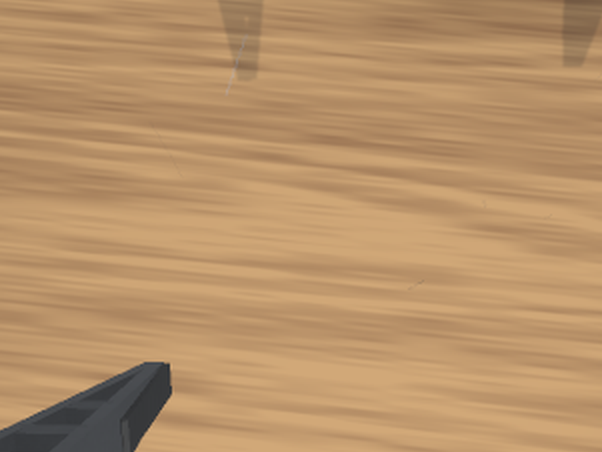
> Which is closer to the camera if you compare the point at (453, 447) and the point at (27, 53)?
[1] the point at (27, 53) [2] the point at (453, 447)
2
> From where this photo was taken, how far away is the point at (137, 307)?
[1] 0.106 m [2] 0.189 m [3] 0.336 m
2
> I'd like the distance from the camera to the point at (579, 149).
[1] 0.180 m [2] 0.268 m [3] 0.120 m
1
